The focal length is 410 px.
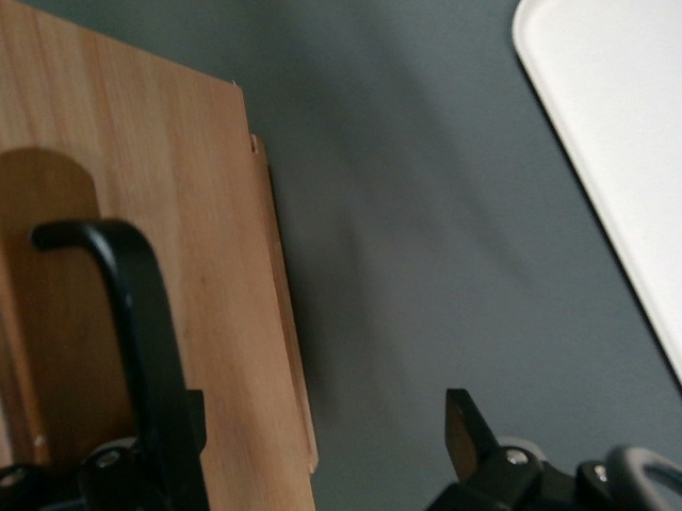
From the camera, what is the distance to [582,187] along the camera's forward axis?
0.945 ft

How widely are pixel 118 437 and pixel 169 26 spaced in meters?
0.412

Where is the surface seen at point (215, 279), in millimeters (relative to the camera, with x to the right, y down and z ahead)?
(-59, 11, 186)

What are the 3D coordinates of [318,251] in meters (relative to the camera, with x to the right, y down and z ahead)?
(-0.026, -0.004, 0.381)

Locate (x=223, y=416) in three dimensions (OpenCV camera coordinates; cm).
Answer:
(-5.3, 7.0, 17.8)

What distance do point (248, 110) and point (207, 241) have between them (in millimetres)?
241

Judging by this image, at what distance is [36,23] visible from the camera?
127 mm

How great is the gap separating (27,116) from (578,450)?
15.42 inches

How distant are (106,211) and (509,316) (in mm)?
286

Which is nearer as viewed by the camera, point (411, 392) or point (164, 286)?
point (164, 286)

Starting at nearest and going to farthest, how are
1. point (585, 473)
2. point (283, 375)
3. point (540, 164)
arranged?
point (585, 473) → point (283, 375) → point (540, 164)

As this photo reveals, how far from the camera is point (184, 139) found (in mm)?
180

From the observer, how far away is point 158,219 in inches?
6.29

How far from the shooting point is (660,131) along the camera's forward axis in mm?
264

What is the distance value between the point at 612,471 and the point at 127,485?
10.3cm

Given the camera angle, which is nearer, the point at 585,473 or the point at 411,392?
the point at 585,473

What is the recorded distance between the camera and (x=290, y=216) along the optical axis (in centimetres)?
38.7

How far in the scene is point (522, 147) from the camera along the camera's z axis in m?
0.298

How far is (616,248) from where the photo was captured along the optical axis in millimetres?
283

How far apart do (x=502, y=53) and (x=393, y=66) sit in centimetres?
8.1

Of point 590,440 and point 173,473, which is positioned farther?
point 590,440

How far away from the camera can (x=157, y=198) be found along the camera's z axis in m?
0.161

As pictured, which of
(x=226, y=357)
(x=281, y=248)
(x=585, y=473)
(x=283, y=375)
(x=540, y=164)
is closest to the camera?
(x=585, y=473)
